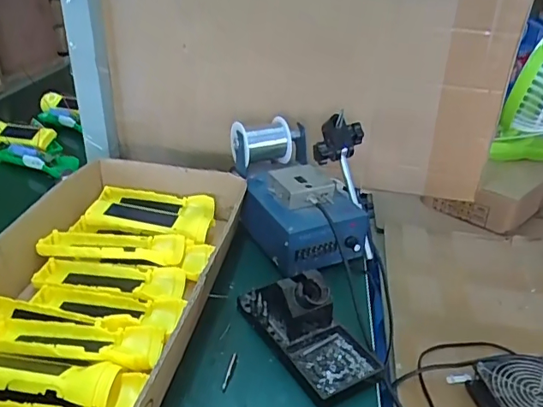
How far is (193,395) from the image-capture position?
45.2cm

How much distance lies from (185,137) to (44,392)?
1.652 feet

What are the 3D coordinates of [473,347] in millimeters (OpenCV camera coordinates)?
(309, 221, 772)

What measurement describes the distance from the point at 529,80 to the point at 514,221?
0.365 metres

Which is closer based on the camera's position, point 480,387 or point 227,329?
point 227,329

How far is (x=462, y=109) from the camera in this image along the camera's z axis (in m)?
0.746

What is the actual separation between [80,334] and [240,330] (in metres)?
0.158

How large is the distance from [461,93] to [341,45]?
27.7 cm

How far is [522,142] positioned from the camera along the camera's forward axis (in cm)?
132.2

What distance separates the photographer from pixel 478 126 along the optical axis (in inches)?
30.46

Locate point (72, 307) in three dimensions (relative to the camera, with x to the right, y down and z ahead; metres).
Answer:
(-0.214, 0.112, 0.542)

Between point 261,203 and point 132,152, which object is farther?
point 132,152

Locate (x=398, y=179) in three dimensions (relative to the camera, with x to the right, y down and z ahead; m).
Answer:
(0.200, -0.037, 0.792)

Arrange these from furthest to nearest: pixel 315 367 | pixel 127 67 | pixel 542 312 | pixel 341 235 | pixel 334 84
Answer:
pixel 542 312 → pixel 127 67 → pixel 334 84 → pixel 341 235 → pixel 315 367

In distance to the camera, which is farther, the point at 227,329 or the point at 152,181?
the point at 152,181

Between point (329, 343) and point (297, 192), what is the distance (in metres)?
0.194

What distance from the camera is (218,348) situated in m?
0.504

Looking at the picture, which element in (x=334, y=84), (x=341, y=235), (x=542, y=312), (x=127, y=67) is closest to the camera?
(x=341, y=235)

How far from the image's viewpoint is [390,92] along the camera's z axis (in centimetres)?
68.2

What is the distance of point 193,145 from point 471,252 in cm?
57.5

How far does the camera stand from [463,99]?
741 mm

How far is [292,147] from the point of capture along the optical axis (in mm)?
732

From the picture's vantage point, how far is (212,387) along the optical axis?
46.1 centimetres
